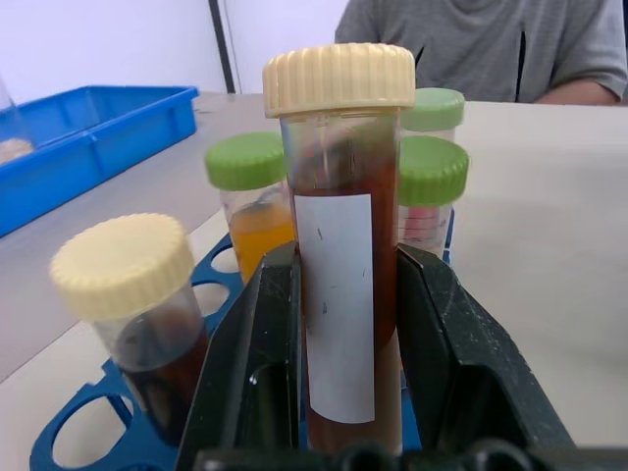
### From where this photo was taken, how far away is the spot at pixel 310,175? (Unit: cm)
Roughly 7.8 cm.

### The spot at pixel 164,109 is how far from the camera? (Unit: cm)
Roughly 47.6 cm.

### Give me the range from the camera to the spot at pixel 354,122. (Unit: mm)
Roughly 74 mm.

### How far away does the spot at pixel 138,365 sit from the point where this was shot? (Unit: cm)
Roughly 11.8 cm.

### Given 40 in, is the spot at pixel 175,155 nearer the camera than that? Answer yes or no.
Yes.

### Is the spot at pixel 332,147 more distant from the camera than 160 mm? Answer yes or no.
No.

